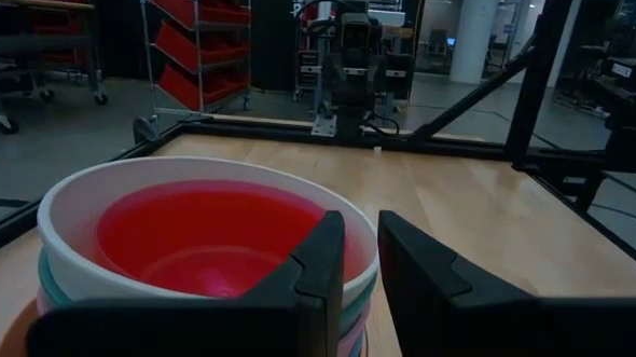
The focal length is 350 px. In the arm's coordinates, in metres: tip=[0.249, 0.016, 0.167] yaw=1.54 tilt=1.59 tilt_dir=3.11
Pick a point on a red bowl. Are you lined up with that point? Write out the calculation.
Red bowl: at (201, 237)
Where the gripper would land if lowered straight down: below the image
Offset right in the image ≈ -0.088 m
Offset up in the image ≈ 0.096 m
Image right, in the arm's axes = (cos(yaw), sin(yaw)) = (cos(1.54), sin(1.54)) = (0.031, 1.000)
Image up, in the arm's axes = (-sin(yaw), cos(yaw)) = (-1.000, 0.031)
Move = offset right × image right + offset up × image up = -0.088 × (0.031, 1.000) + 0.096 × (-1.000, 0.031) = (-0.099, -0.085) m
New position = tip + move = (0.249, 0.016) + (-0.099, -0.085) = (0.150, -0.069) m
Length of the move = √((-0.099)² + (-0.085)²) = 0.130 m
Lined up (within 0.02 m)? 0.130 ≥ 0.02, so no
